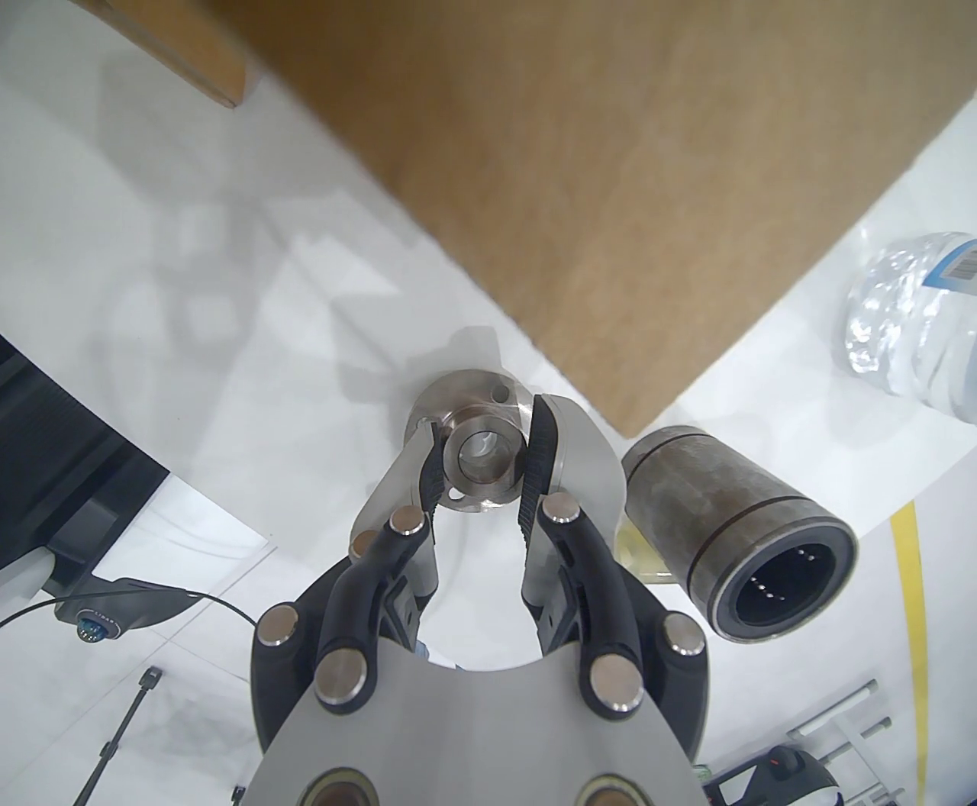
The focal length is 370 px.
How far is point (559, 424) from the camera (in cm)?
10.0
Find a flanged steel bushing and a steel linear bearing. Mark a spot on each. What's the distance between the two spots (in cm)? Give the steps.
Flanged steel bushing: pixel (472, 404), depth ≈ 11.8 cm
Steel linear bearing: pixel (731, 527), depth ≈ 10.9 cm
Difference across the image ≈ 8.7 cm
Depth difference = 11.8 − 10.9 = 0.9 cm
Straight-line distance = √(difference across the image² + depth difference²) = √(8.7² + 0.9²) = 8.7 cm
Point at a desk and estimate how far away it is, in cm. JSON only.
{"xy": [229, 305], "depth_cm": 12.6}
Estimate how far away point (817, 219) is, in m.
0.14
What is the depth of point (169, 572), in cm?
45.0
